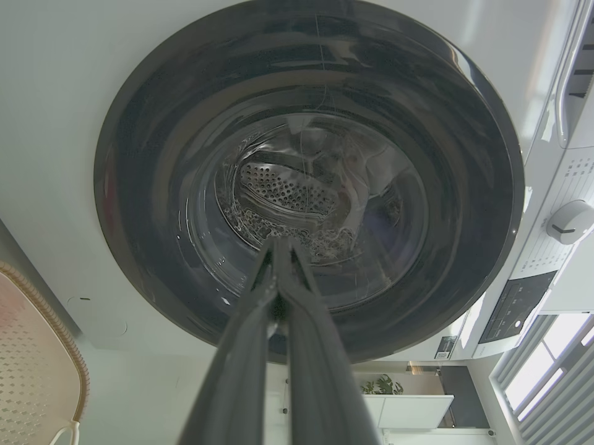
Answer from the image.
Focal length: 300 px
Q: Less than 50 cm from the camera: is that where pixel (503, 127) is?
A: Yes
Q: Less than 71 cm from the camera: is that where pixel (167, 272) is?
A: Yes
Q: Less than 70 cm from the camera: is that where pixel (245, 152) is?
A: Yes
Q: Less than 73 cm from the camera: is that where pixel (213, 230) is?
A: Yes
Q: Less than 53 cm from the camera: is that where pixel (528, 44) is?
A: Yes
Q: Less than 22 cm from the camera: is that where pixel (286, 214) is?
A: No
